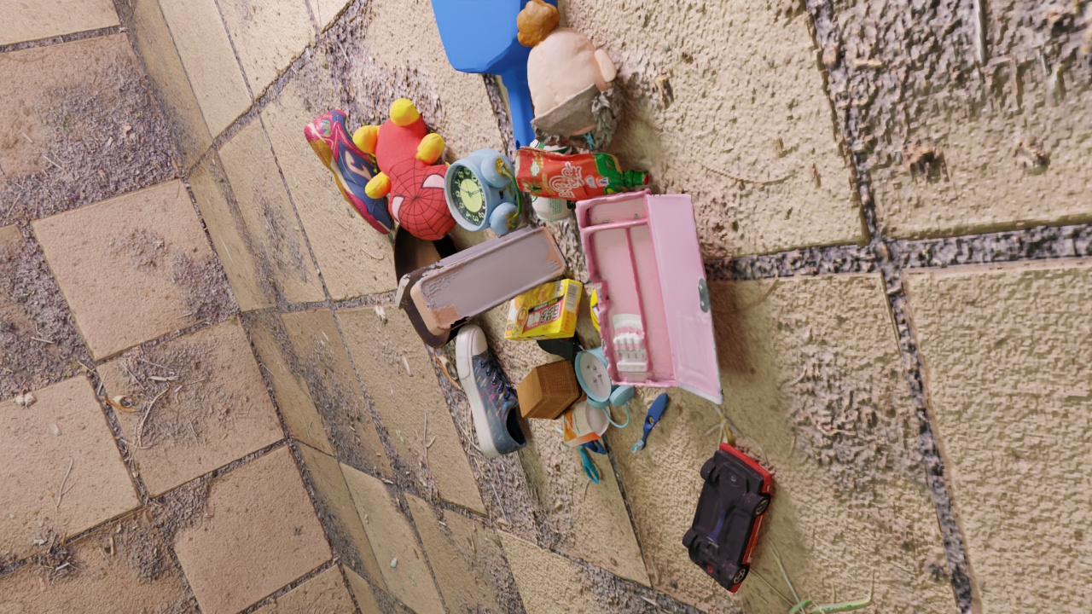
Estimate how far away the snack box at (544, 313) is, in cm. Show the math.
Endpoints: (508, 309), (578, 309)
Physical size ~ 9.7 cm
Apparent size = 578 - 508 = 70 px
Focal length ~ 780 px
Distance from the camera = focal length * physical size / apparent size = 780 * 9.7 / 70 = 108.1 cm
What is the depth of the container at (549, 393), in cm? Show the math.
Endpoints: (516, 390), (580, 390)
Physical size ~ 9.4 cm
Apparent size = 580 - 516 = 64 px
Distance from the camera = focal length * physical size / apparent size = 780 * 9.4 / 64 = 114.6 cm
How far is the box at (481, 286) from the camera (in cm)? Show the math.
Endpoints: (410, 317), (552, 235)
Physical size ~ 21.7 cm
Apparent size = sqrt((552 - 410)**2 + (317 - 235)**2) = 164 px
Distance from the camera = focal length * physical size / apparent size = 780 * 21.7 / 164 = 103.2 cm
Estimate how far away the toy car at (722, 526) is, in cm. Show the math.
Endpoints: (745, 454), (708, 574)
Physical size ~ 15.0 cm
Apparent size = sqrt((745 - 708)**2 + (574 - 454)**2) = 126 px
Distance from the camera = focal length * physical size / apparent size = 780 * 15.0 / 126 = 92.9 cm
